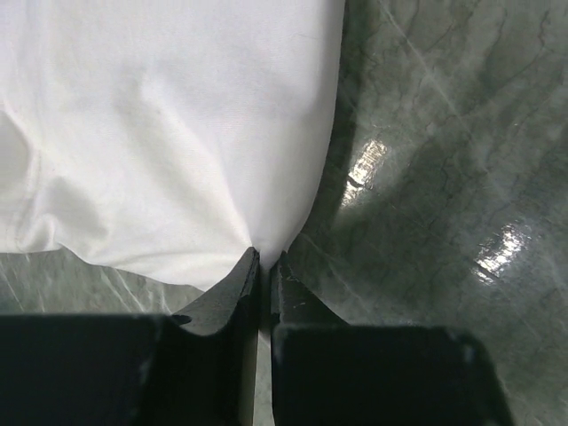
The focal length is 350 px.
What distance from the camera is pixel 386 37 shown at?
12.8 centimetres

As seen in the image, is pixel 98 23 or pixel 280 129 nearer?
pixel 280 129

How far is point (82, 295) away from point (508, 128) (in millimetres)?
269

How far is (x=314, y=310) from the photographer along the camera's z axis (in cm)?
8.3

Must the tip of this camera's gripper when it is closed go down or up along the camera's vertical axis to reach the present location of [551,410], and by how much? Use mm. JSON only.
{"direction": "down", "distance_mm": 55}

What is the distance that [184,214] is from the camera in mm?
177

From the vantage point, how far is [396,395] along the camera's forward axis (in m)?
0.029

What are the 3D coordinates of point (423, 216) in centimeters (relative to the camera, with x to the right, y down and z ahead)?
(5.5, 0.1, 13.5)

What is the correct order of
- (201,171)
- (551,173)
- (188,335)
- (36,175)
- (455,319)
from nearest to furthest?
(188,335)
(551,173)
(455,319)
(201,171)
(36,175)

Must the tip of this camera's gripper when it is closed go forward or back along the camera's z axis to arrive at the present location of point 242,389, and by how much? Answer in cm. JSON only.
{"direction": "back", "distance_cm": 6.9}

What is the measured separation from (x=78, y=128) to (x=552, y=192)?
22.5cm

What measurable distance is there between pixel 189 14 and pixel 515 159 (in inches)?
5.75

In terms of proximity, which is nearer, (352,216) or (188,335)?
(188,335)

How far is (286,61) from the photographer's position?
5.44 inches

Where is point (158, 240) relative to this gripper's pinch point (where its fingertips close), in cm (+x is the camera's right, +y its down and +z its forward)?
(-6.0, -0.4, 3.6)

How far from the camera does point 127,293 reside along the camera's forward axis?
8.74 inches

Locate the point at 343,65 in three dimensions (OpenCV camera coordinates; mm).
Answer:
(24, -60, 137)

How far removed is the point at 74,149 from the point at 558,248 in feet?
0.773

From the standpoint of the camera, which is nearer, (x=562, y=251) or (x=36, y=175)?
(x=562, y=251)

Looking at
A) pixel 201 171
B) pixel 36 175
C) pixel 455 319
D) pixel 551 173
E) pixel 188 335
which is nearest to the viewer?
pixel 188 335

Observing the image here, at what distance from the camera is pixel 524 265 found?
0.403ft

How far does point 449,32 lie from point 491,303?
0.326 ft

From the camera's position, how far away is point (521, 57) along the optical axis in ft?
0.368

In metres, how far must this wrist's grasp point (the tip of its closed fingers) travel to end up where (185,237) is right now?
0.053

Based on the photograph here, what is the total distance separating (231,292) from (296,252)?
0.231ft

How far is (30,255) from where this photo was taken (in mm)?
265

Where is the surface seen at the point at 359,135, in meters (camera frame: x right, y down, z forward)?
(0.031, -0.032, 0.140)
